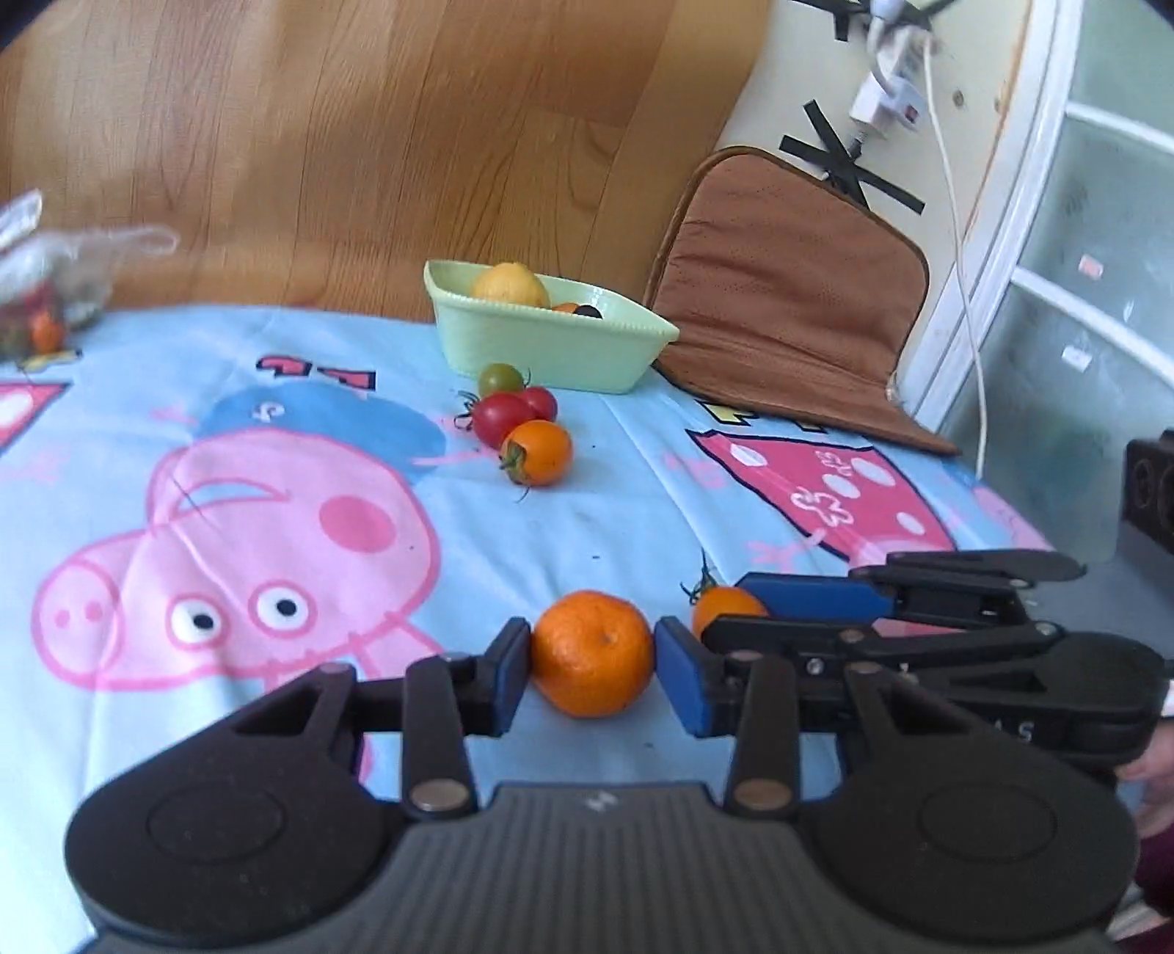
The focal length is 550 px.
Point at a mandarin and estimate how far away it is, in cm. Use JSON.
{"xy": [593, 653], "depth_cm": 13.8}
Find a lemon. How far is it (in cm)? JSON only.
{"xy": [511, 285], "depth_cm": 38.3}
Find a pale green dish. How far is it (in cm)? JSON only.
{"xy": [544, 346], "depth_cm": 32.3}
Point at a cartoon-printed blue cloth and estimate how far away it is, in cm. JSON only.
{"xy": [588, 514], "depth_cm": 24.0}
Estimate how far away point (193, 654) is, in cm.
12.4
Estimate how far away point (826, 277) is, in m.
0.519
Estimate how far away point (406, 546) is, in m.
0.192
